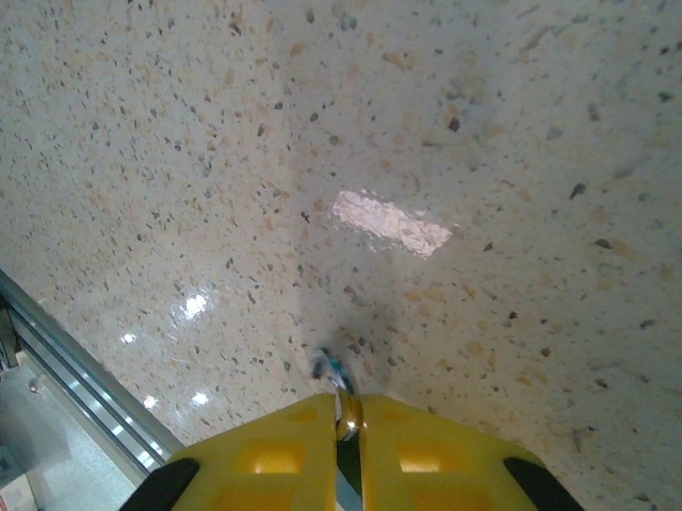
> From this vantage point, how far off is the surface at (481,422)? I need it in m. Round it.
0.09
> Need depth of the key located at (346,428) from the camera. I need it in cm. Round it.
9
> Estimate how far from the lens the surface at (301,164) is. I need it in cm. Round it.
9
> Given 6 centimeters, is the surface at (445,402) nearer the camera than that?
no
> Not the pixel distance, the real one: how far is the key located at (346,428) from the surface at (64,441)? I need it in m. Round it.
0.36
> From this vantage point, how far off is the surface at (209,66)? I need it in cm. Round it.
10
